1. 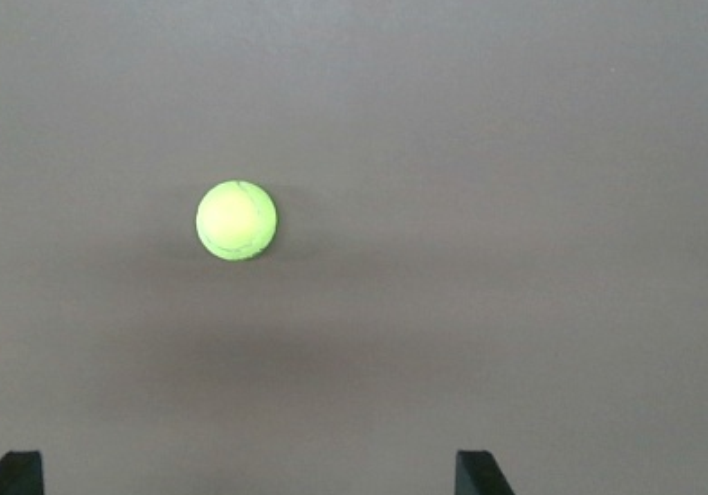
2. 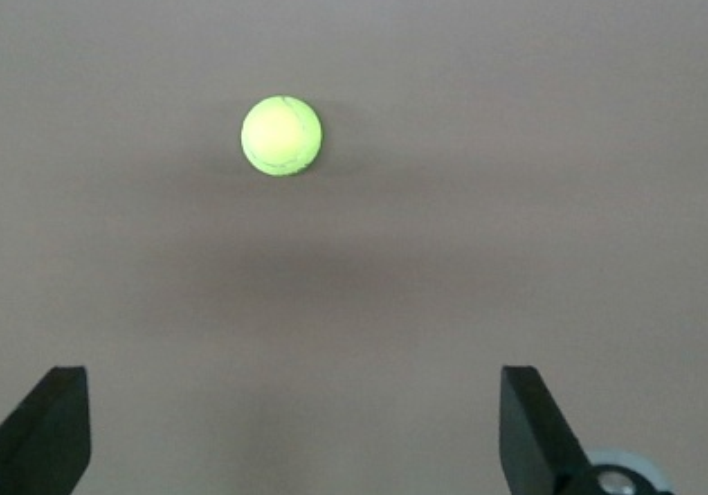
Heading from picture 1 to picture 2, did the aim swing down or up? down
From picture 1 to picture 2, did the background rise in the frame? yes
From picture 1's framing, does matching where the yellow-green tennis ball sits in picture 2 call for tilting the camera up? no
